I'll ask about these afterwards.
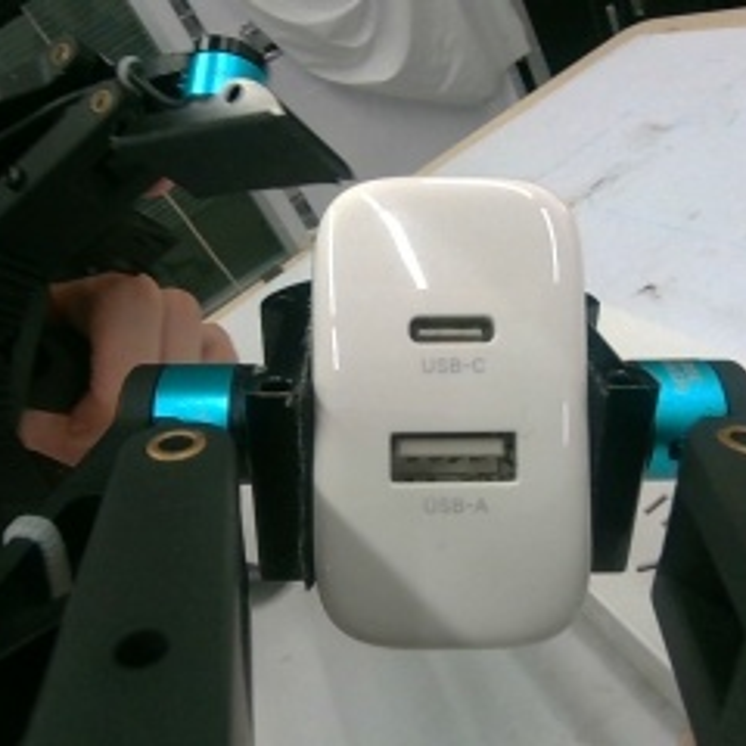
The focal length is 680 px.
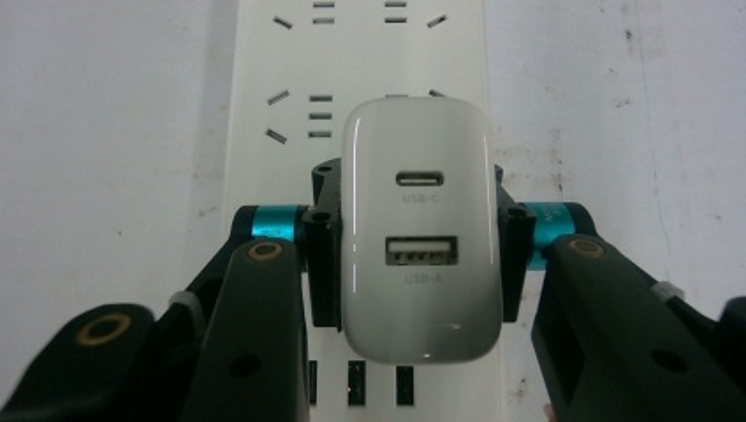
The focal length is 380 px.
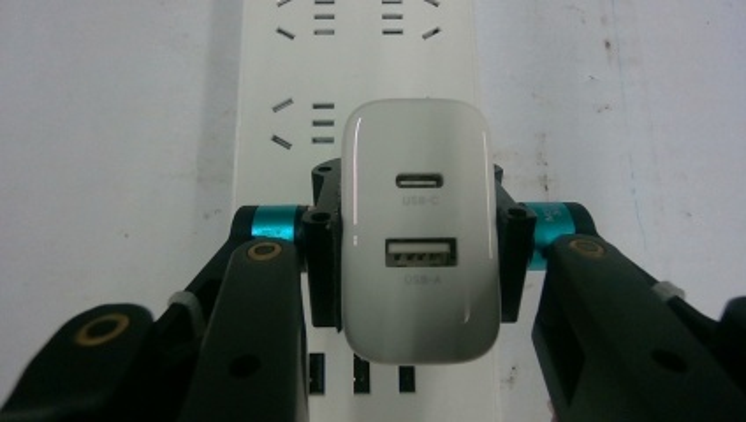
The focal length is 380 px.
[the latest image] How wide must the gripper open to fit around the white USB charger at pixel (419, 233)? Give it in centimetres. Approximately 3.4 cm.
